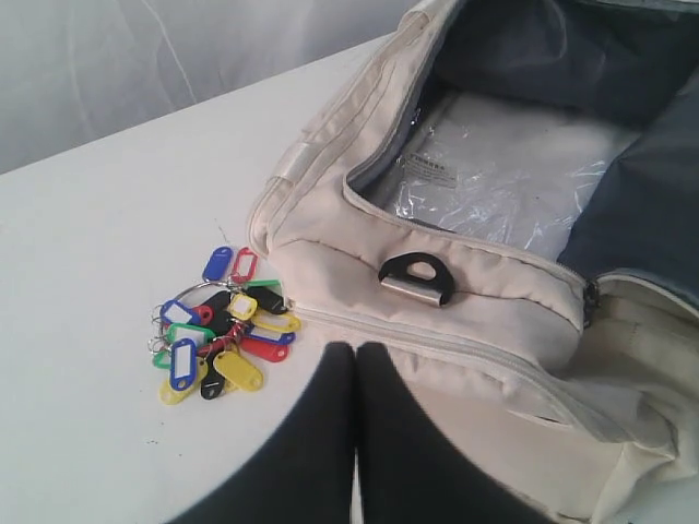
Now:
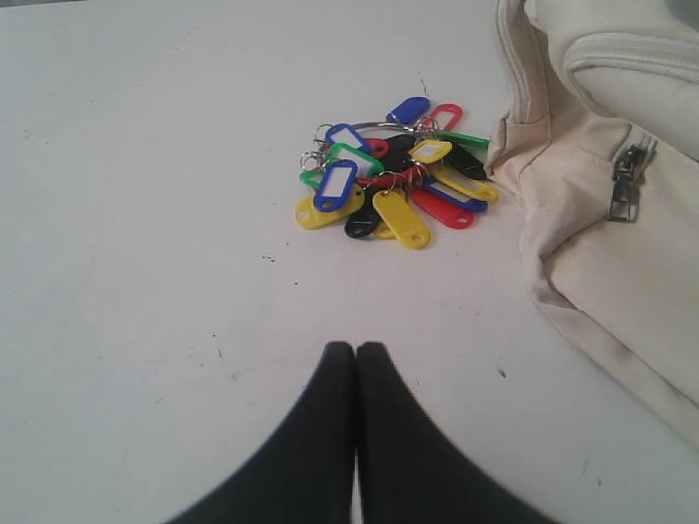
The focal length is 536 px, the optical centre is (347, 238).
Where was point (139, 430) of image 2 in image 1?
out of view
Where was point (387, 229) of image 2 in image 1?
[231, 384]
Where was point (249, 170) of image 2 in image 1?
[109, 366]
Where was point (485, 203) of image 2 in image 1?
[292, 333]
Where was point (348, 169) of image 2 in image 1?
[188, 347]
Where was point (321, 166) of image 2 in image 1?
[166, 347]
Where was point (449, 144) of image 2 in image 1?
[255, 301]
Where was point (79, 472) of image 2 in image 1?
out of view
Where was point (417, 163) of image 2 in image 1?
[236, 320]
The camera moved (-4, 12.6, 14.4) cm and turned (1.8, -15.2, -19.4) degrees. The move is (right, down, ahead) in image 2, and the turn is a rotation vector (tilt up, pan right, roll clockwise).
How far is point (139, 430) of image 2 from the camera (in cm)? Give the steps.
Same point in image 1: out of view, so can't triangulate
Depth by eye ~ 24.6 cm
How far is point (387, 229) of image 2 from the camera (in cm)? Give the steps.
Same point in image 1: (231, 384)
Lens distortion: small
Corrected for the turn = (231, 384) rotated by (-1.8, 15.2, 19.4) degrees = (329, 375)
Disparity in y = 375 - 229 = 146 px
Pixels from centre = 375 - 238 = 137 px
Depth = (focal length * move down - pixels from centre * move ahead) / disparity = (536 * 12.6 - 137 * 14.4) / 146 = (6753.6 - 1972.8) / 146 = 4780.8 / 146 = 32.7 cm
